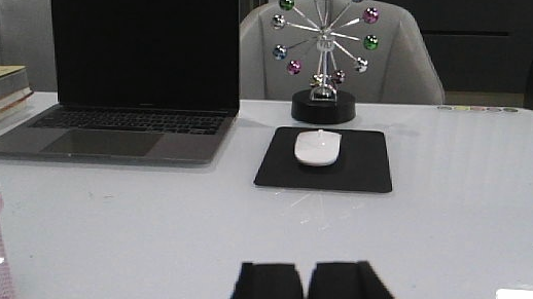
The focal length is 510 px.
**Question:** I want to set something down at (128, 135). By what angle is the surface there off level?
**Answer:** 1°

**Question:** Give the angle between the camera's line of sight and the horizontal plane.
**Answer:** 22°

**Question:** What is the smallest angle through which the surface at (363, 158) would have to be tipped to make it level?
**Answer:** 1°

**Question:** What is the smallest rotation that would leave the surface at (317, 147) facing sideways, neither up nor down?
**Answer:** 81°

